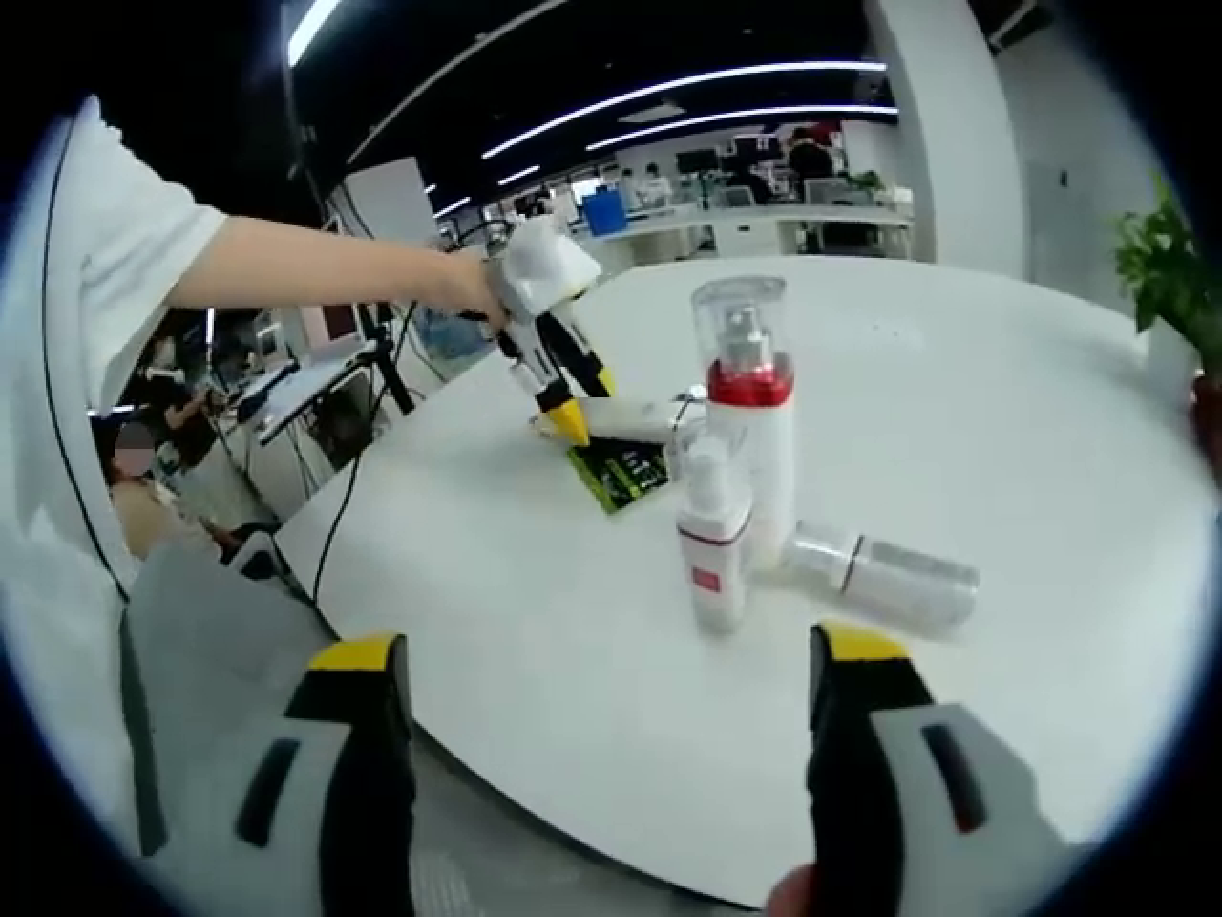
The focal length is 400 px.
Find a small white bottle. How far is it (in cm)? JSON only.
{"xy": [715, 514], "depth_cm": 15.2}
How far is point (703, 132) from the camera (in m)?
3.907
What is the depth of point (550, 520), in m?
0.316
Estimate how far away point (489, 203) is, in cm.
477.9
